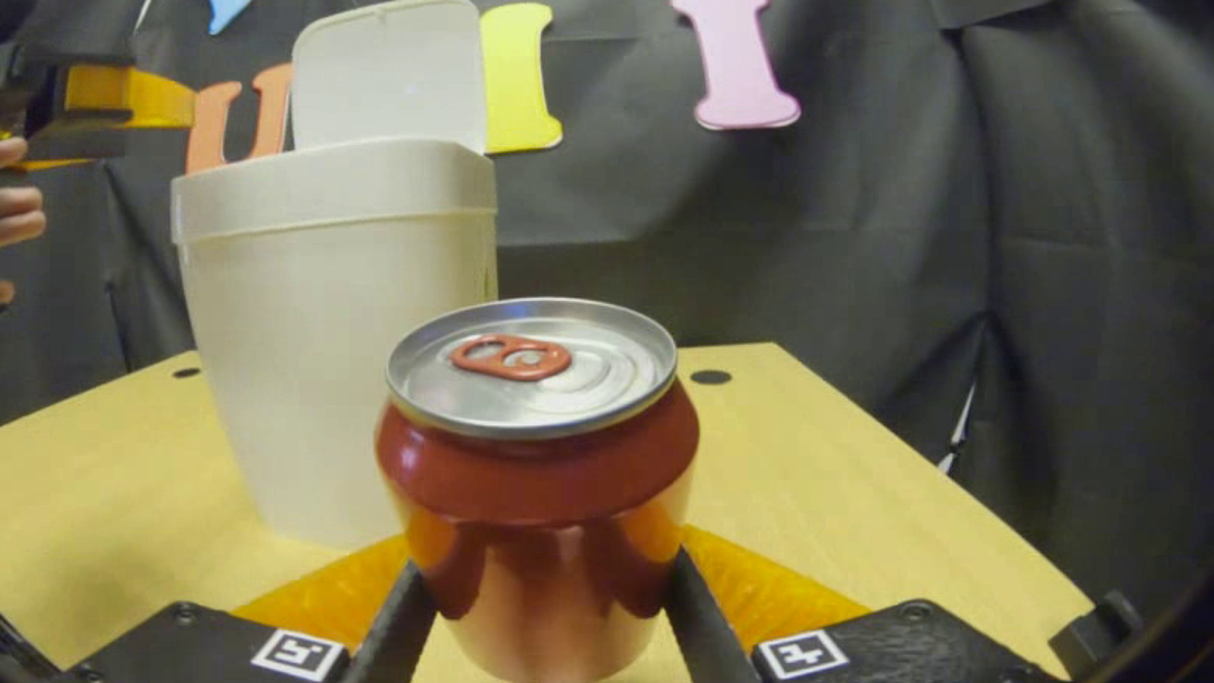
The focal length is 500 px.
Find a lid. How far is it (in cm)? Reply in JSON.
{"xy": [530, 368], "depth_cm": 9.2}
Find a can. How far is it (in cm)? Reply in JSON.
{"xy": [538, 431], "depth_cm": 7.6}
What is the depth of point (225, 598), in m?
0.22
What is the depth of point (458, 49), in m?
0.40
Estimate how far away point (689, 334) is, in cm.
78.7
